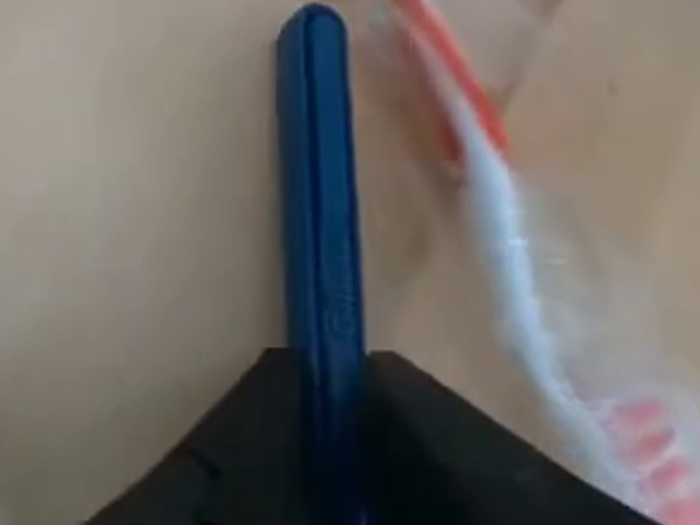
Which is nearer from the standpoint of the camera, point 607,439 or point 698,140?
point 607,439

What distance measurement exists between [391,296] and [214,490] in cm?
6.6

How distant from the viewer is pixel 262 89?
4.81 inches

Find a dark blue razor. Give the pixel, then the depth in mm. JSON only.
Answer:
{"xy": [317, 221], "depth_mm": 111}

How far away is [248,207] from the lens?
0.117m

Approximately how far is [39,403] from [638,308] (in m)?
0.111

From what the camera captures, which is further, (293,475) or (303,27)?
(303,27)

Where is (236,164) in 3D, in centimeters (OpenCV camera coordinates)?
(-1.8, -1.5, 11.8)

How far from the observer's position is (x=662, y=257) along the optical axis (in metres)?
0.160

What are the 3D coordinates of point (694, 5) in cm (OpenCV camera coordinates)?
(7.6, -5.7, 18.0)

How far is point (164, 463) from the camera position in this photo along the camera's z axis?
0.071 m

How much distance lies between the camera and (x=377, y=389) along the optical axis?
94mm

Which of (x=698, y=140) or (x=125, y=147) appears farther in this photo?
(x=698, y=140)

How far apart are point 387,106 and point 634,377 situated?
6.9 centimetres

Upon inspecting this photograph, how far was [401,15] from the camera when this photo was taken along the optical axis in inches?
5.43

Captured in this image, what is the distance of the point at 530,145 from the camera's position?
0.148 metres

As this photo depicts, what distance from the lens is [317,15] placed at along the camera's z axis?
11.7 centimetres

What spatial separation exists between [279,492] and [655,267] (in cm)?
11.3
